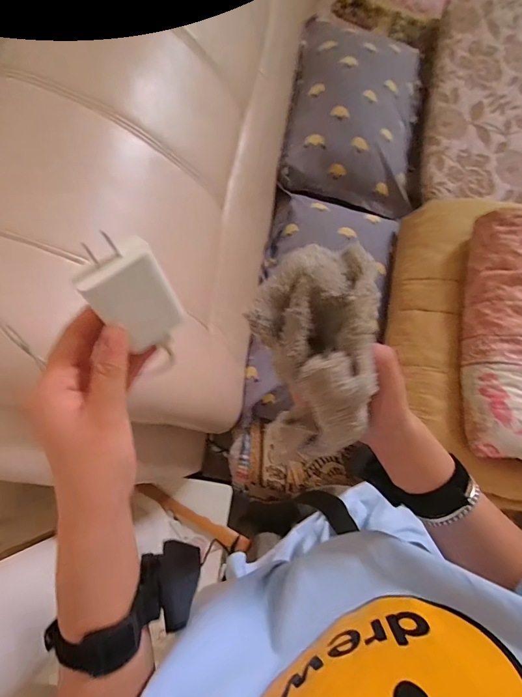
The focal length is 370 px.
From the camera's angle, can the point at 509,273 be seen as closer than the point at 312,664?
No

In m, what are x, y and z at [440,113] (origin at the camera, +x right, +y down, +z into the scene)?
(0.547, -0.716, 1.121)

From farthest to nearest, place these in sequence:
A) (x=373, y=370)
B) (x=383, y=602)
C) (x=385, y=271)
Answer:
(x=385, y=271)
(x=383, y=602)
(x=373, y=370)

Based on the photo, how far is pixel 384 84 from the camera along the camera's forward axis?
3.475ft

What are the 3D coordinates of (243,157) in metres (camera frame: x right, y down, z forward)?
(-0.036, -0.387, 0.749)

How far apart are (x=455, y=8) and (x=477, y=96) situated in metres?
0.359

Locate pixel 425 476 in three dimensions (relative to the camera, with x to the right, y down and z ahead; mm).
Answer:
(137, 107, 308)

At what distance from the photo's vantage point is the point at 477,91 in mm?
1079

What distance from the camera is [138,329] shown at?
228mm

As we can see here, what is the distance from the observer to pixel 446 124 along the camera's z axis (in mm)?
1101

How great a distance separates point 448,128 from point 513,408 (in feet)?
2.885

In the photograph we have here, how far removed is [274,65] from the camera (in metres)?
0.891

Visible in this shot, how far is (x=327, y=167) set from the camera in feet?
3.399

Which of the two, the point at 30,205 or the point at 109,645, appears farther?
the point at 30,205

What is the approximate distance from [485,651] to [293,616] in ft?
0.491

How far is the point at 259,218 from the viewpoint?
0.884 meters

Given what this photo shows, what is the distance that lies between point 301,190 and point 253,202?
227 mm

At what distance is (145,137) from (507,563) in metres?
0.636

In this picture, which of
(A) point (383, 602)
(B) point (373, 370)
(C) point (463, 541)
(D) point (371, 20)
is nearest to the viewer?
(B) point (373, 370)

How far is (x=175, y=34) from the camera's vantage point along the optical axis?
1.934 ft

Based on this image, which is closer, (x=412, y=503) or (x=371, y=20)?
(x=412, y=503)

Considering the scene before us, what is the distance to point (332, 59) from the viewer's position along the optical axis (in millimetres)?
1048

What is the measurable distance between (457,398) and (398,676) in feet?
2.129
